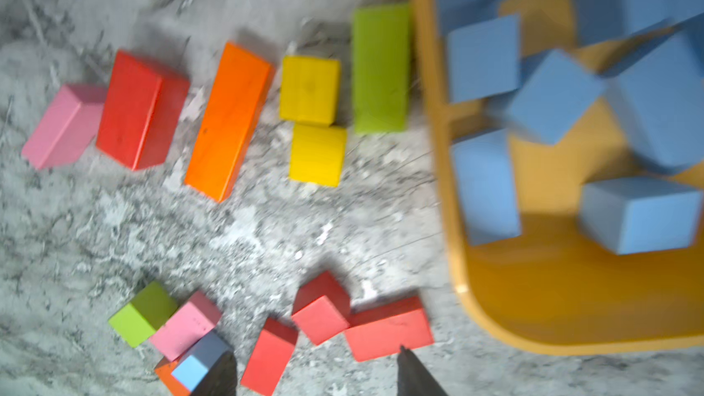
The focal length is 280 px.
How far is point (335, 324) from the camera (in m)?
0.190
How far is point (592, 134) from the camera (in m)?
0.160
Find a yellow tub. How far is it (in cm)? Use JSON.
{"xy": [559, 296], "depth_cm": 15.5}
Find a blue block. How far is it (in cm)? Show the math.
Position in the image: (640, 213)
Edge pixels: (638, 176), (645, 251)
Apparent size = √((645 − 638)² + (251 − 176)²) = 75 px
Real size ≈ 3.8 cm
Depth = focal length × real size ÷ apparent size = 280 × 3.8 ÷ 75 = 14.2 cm
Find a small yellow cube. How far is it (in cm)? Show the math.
Position in the image: (310, 80)
Edge pixels: (281, 87), (338, 93)
Apparent size = √((338 − 281)² + (93 − 87)²) = 57 px
Real size ≈ 3.1 cm
Depth = focal length × real size ÷ apparent size = 280 × 3.1 ÷ 57 = 15.2 cm
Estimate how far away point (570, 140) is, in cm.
16.2
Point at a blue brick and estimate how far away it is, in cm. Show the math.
Position in the image: (540, 111)
Edge pixels: (522, 77), (575, 122)
Apparent size = √((575 − 522)² + (122 − 77)²) = 70 px
Real size ≈ 3.3 cm
Depth = focal length × real size ÷ apparent size = 280 × 3.3 ÷ 70 = 13.2 cm
